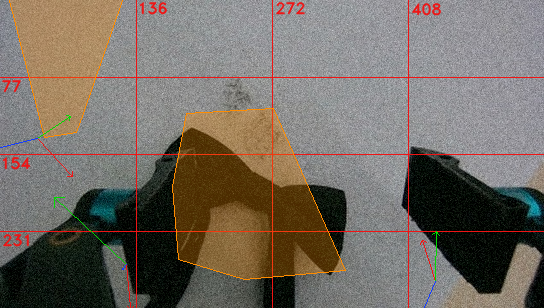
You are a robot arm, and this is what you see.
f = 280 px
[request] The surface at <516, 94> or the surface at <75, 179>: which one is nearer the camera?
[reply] the surface at <75, 179>
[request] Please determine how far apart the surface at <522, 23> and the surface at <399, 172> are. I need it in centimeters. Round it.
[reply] 20 centimetres
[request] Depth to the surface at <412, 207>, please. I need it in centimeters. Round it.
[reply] 10 centimetres
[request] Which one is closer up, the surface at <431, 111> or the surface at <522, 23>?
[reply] the surface at <431, 111>
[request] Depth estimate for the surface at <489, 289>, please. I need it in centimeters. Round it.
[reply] 7 centimetres
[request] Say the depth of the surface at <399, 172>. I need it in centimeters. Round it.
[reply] 17 centimetres
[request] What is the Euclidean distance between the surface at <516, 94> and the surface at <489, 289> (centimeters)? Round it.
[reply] 21 centimetres
